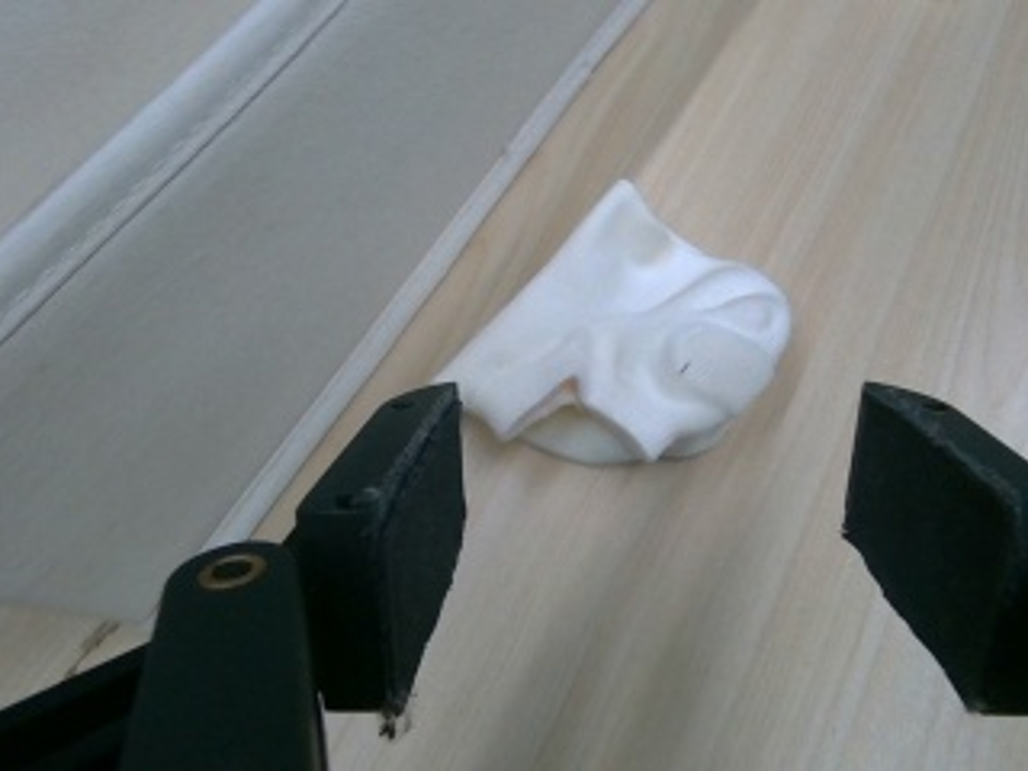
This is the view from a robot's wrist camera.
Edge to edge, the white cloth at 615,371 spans 7.1 cm.
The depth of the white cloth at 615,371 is 19.1 cm.
